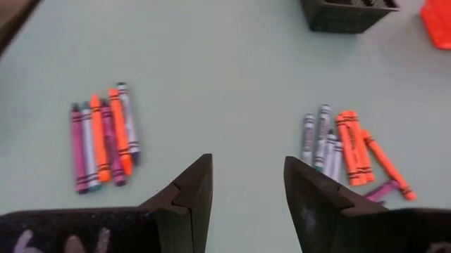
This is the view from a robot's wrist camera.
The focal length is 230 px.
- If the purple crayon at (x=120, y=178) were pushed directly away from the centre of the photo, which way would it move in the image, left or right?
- Left.
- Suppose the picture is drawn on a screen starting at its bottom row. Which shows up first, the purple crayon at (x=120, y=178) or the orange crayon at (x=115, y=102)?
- The purple crayon.
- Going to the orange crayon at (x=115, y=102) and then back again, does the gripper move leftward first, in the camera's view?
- Yes.
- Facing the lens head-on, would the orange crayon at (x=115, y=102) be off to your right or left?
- Right.
